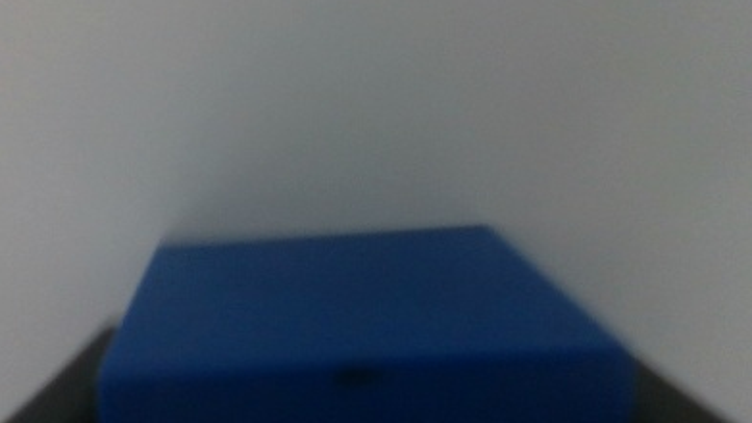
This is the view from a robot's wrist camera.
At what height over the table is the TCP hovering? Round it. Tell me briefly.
The drop is 1 in.
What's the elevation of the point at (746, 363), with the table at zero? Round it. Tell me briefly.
It's 0 in up.
